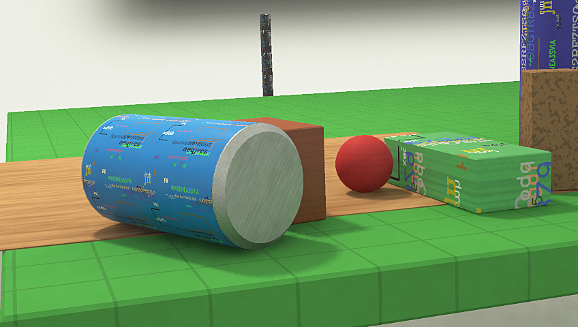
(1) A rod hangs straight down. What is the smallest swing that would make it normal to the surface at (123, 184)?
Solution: About 89°.
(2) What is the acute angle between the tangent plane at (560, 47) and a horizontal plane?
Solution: About 90°.
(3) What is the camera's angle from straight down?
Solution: About 81°.
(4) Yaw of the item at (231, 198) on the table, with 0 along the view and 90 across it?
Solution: About 47°.
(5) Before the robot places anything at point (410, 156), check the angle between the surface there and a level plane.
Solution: About 90°.
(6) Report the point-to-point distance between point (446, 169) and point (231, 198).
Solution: About 172mm.
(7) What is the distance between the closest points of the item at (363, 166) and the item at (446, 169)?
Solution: About 9mm.
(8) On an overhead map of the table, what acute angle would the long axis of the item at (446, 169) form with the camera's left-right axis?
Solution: About 70°.
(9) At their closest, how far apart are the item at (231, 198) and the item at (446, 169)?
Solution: About 110mm.
